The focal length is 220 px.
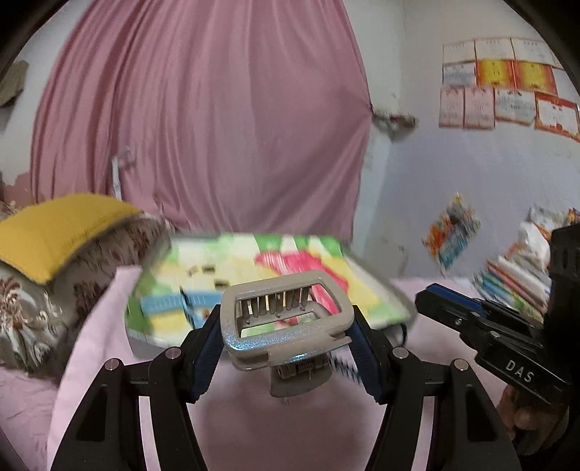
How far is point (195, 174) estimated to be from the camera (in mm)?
1154

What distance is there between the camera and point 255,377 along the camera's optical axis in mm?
178

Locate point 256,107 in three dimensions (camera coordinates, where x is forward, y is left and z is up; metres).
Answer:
(1.032, 0.165, 0.798)

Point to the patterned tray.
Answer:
(152, 336)

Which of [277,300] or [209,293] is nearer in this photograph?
[277,300]

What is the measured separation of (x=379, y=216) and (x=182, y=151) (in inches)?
53.91

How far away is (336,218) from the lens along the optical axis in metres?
1.461

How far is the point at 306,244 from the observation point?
1.429 ft

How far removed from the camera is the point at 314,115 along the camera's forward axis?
1.117m

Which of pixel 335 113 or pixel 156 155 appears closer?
pixel 156 155

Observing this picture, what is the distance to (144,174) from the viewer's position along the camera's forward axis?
107.5cm

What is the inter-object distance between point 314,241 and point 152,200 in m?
1.152

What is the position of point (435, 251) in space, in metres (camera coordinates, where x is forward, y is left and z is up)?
(1.017, -0.812, 0.003)

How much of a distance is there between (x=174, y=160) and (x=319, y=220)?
0.973 meters

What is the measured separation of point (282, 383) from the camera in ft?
0.312

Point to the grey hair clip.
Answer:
(286,326)

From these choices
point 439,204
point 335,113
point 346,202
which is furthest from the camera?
point 346,202

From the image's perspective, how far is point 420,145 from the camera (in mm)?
1098

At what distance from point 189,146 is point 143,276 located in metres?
1.114
